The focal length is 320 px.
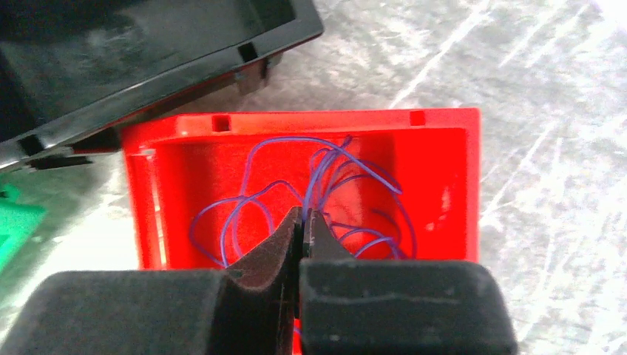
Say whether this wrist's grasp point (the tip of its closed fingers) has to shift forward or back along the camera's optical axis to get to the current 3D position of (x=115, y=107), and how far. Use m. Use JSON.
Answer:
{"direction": "back", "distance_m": 0.026}

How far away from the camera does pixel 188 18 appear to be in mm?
197

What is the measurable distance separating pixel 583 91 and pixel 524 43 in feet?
0.230

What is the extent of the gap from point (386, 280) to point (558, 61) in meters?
0.311

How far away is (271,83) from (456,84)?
138 millimetres

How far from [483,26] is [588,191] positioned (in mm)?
172

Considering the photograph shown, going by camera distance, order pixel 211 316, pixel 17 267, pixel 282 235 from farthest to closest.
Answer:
1. pixel 17 267
2. pixel 282 235
3. pixel 211 316

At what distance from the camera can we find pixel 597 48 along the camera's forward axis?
10.41 inches

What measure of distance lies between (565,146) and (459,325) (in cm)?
30.9

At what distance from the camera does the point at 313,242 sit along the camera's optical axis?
0.097 meters

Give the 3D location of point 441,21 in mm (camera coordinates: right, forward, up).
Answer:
(90, 233, 113)

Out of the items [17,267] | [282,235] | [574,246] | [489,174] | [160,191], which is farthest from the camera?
[574,246]

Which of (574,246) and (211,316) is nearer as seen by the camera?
(211,316)

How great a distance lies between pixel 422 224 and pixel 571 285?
0.192 m

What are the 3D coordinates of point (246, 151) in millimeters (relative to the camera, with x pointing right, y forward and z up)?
(-48, 210, 16)

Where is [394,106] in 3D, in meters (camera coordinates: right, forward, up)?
(0.054, 0.231, 0.050)

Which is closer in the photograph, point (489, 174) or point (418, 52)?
point (418, 52)

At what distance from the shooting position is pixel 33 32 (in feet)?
0.593

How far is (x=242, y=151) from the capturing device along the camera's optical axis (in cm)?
21.0

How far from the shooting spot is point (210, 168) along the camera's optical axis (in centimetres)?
20.6

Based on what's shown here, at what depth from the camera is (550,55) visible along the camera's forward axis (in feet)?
0.838

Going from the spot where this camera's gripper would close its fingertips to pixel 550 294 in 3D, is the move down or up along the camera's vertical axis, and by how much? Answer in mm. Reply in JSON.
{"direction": "down", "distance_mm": 86}

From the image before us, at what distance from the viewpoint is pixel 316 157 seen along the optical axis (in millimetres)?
221

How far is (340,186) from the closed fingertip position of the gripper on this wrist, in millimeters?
80

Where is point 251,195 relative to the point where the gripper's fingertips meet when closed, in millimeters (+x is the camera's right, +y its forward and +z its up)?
(-39, 65, 6)

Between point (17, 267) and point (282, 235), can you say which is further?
point (17, 267)

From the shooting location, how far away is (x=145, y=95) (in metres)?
0.125
